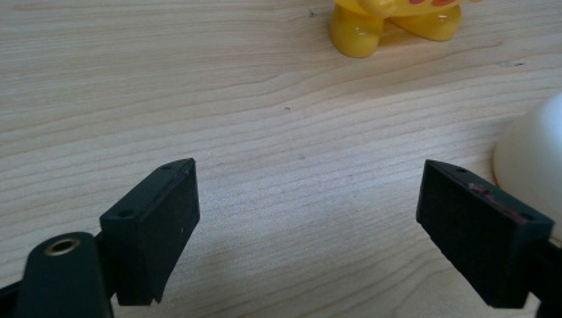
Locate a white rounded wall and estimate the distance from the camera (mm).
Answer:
(529,155), 117 mm

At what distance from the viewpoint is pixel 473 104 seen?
0.16 m

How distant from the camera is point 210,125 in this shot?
5.70 inches

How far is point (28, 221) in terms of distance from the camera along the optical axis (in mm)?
116

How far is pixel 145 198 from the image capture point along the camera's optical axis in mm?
69

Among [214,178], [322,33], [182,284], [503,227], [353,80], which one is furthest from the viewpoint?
[322,33]

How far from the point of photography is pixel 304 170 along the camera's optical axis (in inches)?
5.31

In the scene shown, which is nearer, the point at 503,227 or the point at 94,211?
the point at 503,227

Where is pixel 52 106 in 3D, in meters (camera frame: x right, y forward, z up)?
(-0.116, 0.145, 0.027)

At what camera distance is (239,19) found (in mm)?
190

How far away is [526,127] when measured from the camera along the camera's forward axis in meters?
0.12

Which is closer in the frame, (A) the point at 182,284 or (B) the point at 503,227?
(B) the point at 503,227

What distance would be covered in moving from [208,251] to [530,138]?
139 mm

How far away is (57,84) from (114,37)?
0.144 feet

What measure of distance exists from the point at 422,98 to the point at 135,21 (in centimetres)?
18.3

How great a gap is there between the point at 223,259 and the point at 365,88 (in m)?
0.12

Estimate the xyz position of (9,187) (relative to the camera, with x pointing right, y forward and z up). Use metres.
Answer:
(-0.116, 0.122, -0.012)

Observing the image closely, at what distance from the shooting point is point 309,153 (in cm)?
14.0
